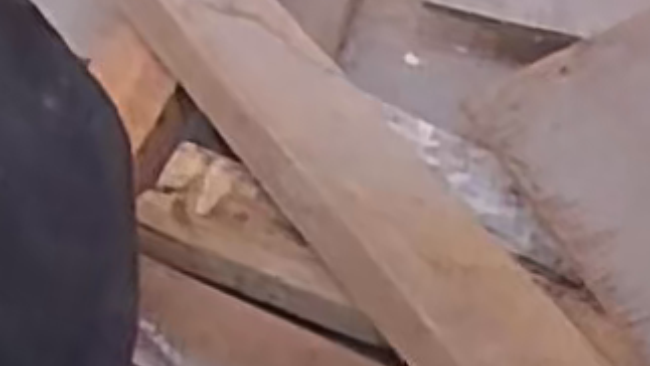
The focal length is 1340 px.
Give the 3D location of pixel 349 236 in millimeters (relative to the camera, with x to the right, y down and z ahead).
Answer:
(13, 27, 693)

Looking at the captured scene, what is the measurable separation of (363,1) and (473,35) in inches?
3.78

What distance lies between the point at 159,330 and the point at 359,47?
0.891 feet

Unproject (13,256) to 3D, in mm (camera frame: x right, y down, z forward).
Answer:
(-77, 18, 351)

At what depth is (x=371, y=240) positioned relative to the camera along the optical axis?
2.248ft

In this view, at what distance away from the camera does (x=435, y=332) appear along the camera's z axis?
25.81 inches

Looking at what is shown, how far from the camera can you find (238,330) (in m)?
0.757

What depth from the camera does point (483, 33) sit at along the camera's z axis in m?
0.885

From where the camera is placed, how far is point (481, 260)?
0.675m

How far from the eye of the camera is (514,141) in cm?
76.2

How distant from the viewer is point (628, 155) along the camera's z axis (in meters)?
0.739

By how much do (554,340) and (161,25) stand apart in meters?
0.304

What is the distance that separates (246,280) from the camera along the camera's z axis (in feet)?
2.485

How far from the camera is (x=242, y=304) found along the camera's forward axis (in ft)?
2.500

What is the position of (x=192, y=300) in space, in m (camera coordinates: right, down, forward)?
(-0.073, 0.066, 0.772)
